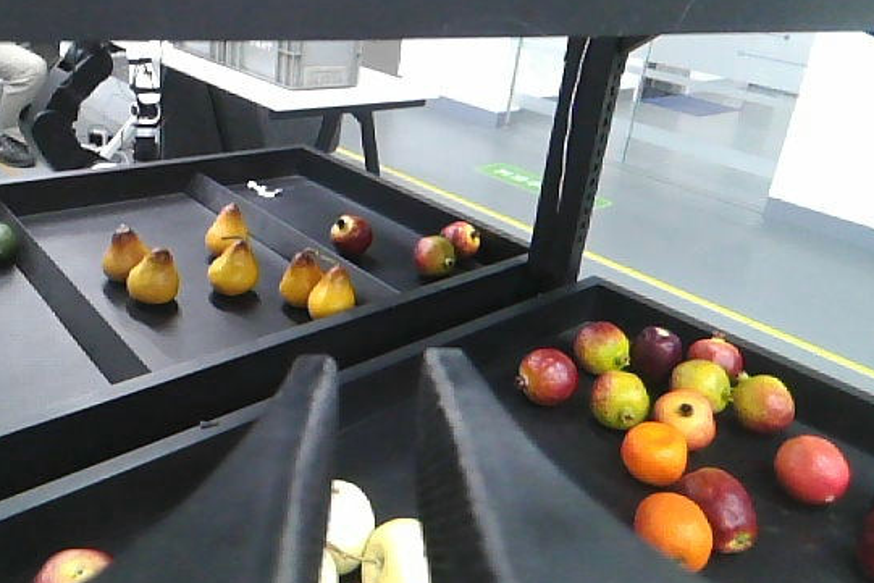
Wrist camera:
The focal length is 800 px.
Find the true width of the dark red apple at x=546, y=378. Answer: 7.6 cm
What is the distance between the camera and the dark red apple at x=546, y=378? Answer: 105.8 cm
